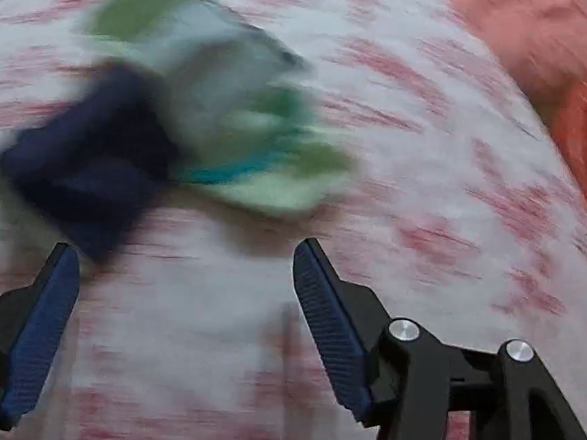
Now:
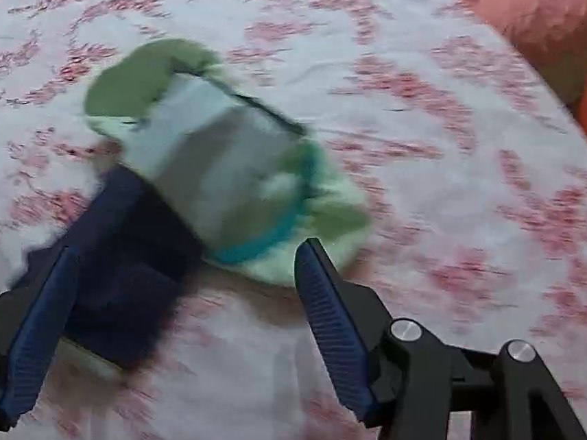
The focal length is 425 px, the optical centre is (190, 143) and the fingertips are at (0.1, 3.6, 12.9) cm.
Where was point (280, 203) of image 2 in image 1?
[262, 137]
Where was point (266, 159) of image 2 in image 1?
[259, 90]
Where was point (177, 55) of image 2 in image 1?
out of view
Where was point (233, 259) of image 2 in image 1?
[208, 179]
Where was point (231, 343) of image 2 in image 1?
[198, 263]
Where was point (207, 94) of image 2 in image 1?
[215, 14]
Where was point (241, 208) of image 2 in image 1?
[226, 132]
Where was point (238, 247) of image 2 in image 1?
[216, 167]
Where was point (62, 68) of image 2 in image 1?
out of view
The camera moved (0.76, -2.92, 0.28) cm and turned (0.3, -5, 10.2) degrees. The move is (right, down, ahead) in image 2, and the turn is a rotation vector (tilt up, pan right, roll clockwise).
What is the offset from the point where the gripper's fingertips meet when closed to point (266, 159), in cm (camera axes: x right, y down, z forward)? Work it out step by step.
Match in image 1: (259, 90)
Lens distortion: small
Without the rotation = (259, 90) rotated by (-0.3, 5, -10.2) degrees = (287, 76)
Shift in y = 76 - 159 = -83 px
Pixels from centre = 76 - 143 = -67 px
Depth = (focal length · move down - pixels from centre · move ahead) / shift = (425 · (-2.92) - (-67) · 0.28) / (-83) = (-1241 - (-18.76)) / (-83) = -1222.24 / (-83) = 14.7 cm
Right of the camera = (x - centre x) · depth / focal length = (266 - 190) · 14.7 / 425 = 2.6 cm
Down from the camera = (y - centre y) · depth / focal length = (159 - 143) · 14.7 / 425 = 0.6 cm
Offset = (right, down, depth) - fingertips = (2.6, 0.6, 14.7) - (0.1, 3.6, 12.9) = (2.5, -3.0, 1.8) cm
Between the fingers? no
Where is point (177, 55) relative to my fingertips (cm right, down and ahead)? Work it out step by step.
Match in image 1: out of view, so can't triangulate
Depth by eye ≈ 19.9 cm
Right of the camera = (x - centre x) · depth / focal length = (177 - 190) · 19.9 / 425 = -0.6 cm
Down from the camera = (y - centre y) · depth / focal length = (55 - 143) · 19.9 / 425 = -4.1 cm
Offset = (right, down, depth) - fingertips = (-0.6, -4.1, 19.9) - (0.1, 3.6, 12.9) = (-0.7, -7.7, 7.0) cm
Between the fingers? no
